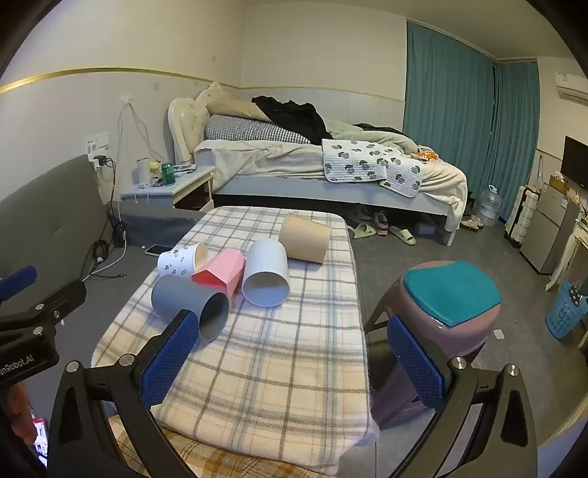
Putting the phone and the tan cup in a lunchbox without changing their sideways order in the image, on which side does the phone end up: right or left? Left.
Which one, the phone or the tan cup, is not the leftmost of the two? The tan cup.
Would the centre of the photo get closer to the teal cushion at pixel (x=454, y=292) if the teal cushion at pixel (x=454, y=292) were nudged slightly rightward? No.
